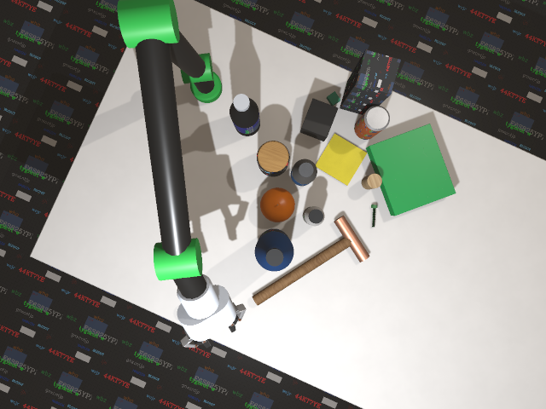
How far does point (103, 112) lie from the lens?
45.56 inches

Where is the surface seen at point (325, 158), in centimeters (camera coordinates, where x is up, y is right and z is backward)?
(10.7, 12.1, -115.2)

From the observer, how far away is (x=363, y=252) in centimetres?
112.9

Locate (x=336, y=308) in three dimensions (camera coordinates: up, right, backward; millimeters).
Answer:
(-241, 146, -1154)

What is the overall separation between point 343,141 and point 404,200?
0.194 metres

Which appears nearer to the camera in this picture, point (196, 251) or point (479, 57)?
point (196, 251)

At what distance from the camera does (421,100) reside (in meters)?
1.942

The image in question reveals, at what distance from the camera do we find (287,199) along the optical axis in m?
1.091

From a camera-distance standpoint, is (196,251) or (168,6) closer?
(168,6)

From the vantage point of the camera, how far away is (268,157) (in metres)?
1.037

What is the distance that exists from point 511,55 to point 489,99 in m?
0.190

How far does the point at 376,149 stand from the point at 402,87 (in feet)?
3.060

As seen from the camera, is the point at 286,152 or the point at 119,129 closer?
the point at 286,152

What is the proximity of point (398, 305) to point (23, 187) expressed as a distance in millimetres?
1507

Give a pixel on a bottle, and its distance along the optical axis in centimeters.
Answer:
[245, 115], 97.9 centimeters

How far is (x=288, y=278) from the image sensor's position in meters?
1.129

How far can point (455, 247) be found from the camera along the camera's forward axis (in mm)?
1156

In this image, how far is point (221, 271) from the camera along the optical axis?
3.787 ft
